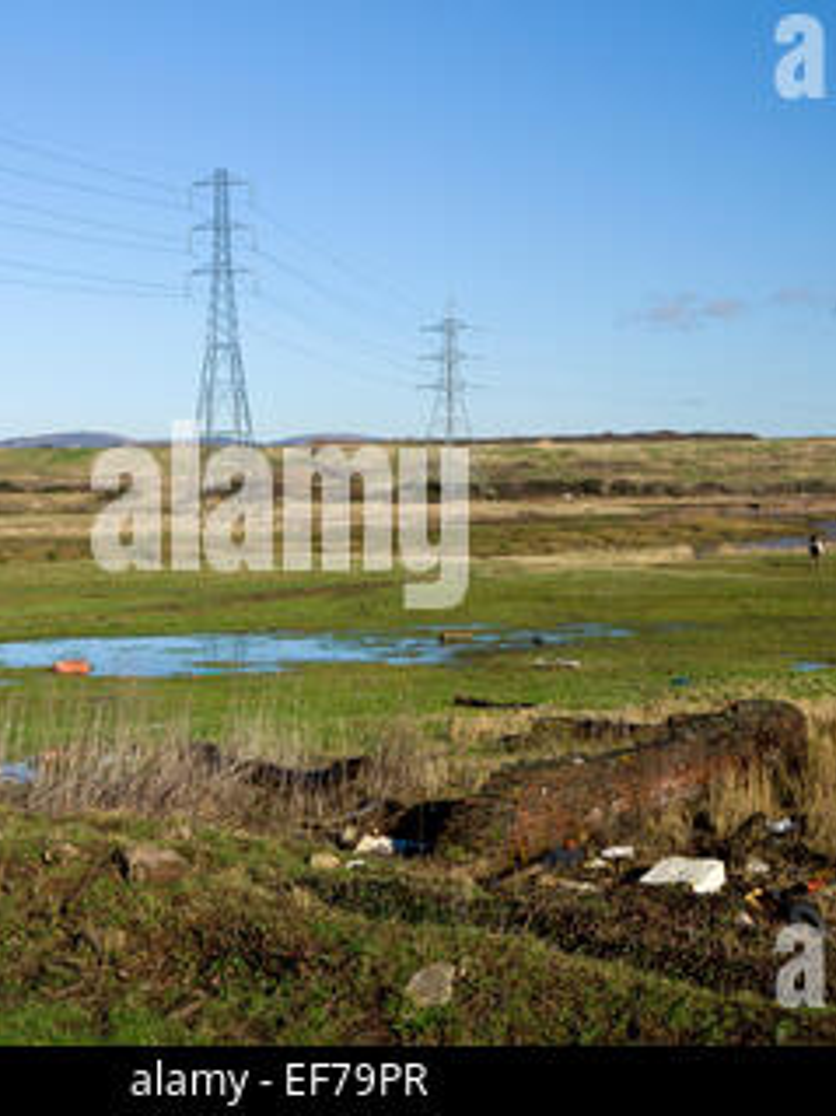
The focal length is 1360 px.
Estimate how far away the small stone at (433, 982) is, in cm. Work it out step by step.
Edges: (405, 985), (455, 985)
Physical size ≈ 30.7 cm
Apparent size = 455 - 405 = 50 px
Distance from the camera = focal length × physical size / apparent size = 1360 × 30.7 / 50 = 835.0 cm
